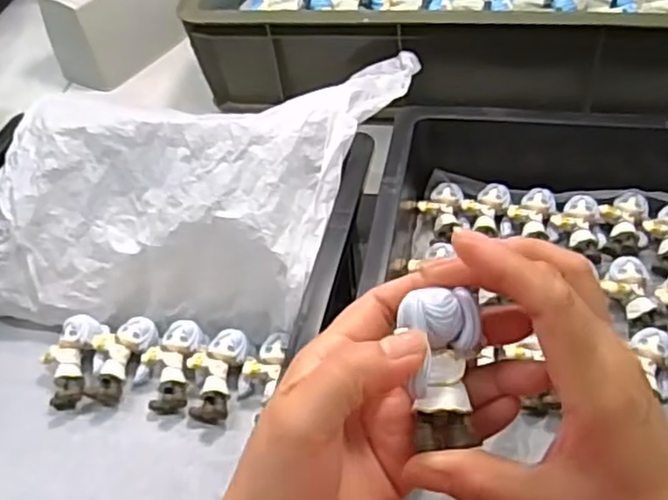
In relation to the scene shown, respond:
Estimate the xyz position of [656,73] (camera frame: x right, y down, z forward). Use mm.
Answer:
(279, -152, 564)

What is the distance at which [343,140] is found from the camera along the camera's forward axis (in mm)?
466

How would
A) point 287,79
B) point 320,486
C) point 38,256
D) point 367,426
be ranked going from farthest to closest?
point 287,79 > point 38,256 > point 367,426 > point 320,486

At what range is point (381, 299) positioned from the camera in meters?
0.281

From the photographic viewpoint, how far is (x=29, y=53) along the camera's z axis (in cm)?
77.6

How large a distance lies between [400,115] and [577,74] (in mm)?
187

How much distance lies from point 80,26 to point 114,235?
0.943 ft

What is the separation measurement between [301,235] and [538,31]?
0.312m

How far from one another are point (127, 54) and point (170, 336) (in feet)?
1.234

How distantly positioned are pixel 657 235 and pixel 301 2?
393 millimetres

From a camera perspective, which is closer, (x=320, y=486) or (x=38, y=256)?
(x=320, y=486)

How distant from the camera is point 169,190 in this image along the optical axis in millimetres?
471

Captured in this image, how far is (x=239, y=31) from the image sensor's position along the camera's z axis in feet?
1.958

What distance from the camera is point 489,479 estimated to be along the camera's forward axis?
24.5 centimetres

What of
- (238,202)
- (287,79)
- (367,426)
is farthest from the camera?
(287,79)

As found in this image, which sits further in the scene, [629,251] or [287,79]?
[287,79]

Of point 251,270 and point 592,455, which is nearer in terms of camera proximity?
point 592,455

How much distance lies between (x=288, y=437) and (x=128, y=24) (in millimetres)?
601

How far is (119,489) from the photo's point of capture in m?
0.427

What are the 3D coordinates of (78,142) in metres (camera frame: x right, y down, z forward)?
(-0.179, -0.076, 0.491)

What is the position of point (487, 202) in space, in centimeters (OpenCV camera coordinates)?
(12.2, -3.8, 53.2)

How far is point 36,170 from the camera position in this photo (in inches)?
19.57

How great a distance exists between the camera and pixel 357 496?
0.260 metres
